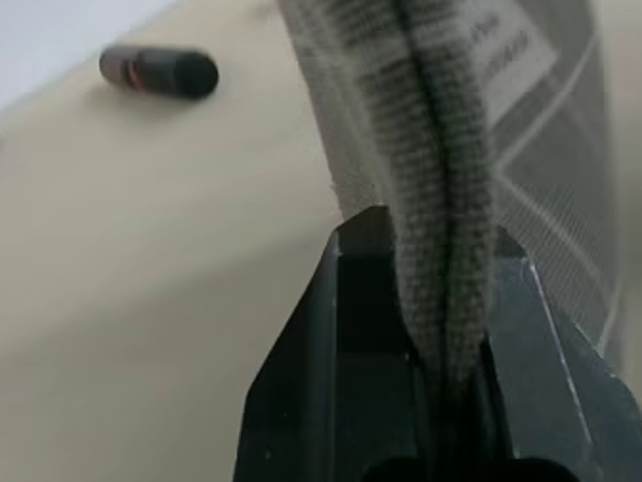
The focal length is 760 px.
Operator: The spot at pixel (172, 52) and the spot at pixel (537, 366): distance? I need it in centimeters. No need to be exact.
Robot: approximately 50 cm
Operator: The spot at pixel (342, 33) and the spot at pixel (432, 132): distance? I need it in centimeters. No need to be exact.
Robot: approximately 1 cm
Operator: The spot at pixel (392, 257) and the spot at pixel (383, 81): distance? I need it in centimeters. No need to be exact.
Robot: approximately 2 cm
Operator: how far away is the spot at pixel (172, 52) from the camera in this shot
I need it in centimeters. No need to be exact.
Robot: approximately 53 cm
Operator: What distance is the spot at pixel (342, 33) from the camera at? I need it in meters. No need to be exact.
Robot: approximately 0.06 m
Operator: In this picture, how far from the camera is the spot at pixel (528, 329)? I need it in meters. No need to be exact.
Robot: approximately 0.06 m
